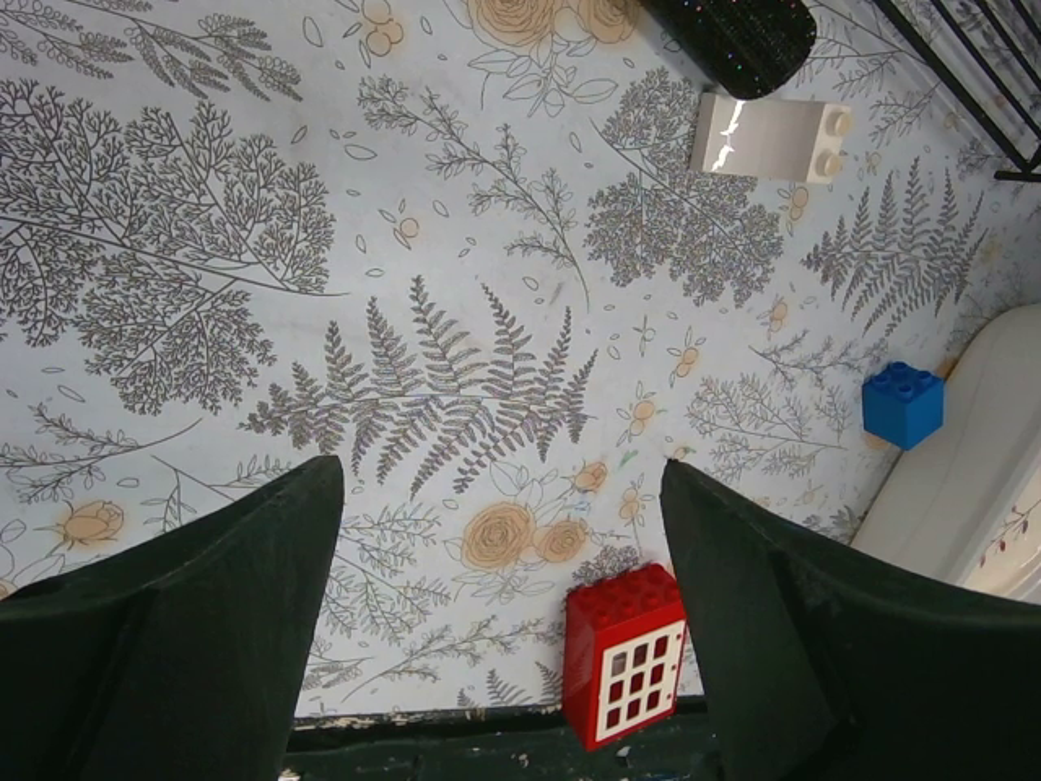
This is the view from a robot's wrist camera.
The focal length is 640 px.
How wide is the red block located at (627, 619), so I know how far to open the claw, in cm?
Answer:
6.8 centimeters.
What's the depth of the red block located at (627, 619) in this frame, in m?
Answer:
0.343 meters.
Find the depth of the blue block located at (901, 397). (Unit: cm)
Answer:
38.0 centimeters.
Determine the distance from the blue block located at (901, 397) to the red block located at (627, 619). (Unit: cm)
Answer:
21.3 centimeters.
